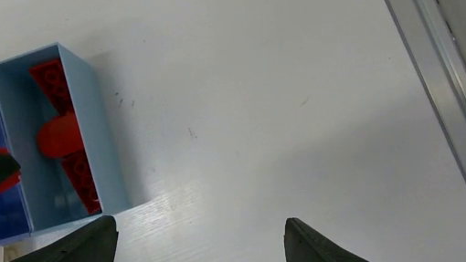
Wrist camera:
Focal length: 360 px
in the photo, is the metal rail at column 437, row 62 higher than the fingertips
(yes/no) yes
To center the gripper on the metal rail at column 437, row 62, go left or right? right
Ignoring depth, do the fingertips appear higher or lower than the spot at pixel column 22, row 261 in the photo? higher
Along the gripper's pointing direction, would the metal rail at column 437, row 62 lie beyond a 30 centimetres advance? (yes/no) no
